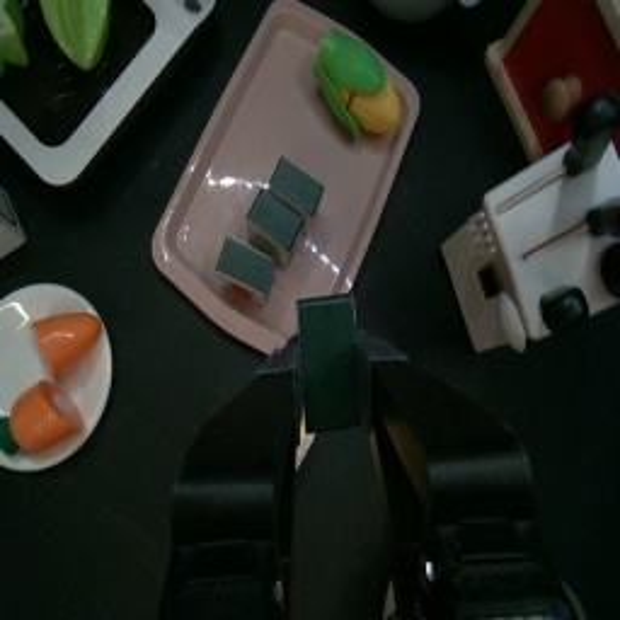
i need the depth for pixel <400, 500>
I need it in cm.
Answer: 10.8 cm
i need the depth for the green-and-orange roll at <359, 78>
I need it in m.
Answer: 0.304 m
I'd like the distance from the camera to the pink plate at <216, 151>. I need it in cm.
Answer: 32.1 cm
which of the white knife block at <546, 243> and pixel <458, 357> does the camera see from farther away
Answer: pixel <458, 357>
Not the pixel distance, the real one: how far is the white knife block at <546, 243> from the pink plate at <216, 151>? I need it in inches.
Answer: 9.8 in
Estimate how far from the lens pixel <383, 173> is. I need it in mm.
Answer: 328 mm
